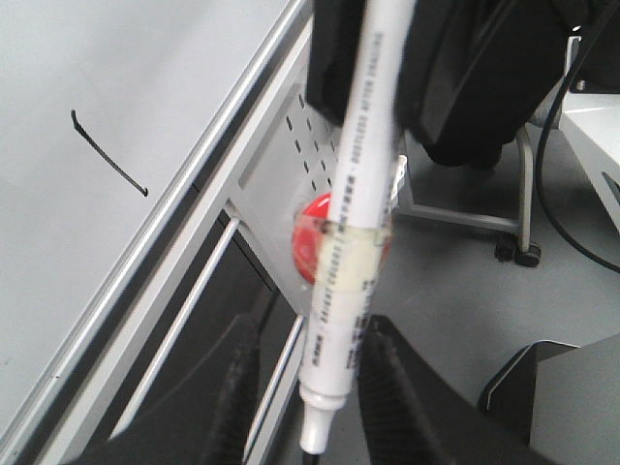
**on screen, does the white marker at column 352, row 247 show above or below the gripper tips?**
above

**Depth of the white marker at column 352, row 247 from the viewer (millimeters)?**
97

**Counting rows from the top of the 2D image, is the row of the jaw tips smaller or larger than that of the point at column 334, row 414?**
smaller

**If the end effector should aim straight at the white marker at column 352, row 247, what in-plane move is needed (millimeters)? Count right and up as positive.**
+9, +31

